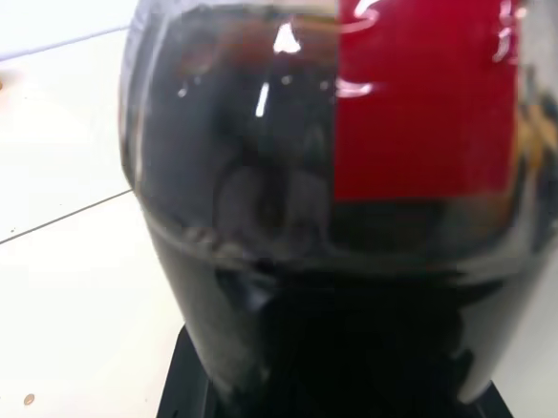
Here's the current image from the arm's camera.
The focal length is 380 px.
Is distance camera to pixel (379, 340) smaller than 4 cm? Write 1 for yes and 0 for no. 0
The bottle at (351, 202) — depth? 10.6 cm
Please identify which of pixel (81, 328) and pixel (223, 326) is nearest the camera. pixel (223, 326)
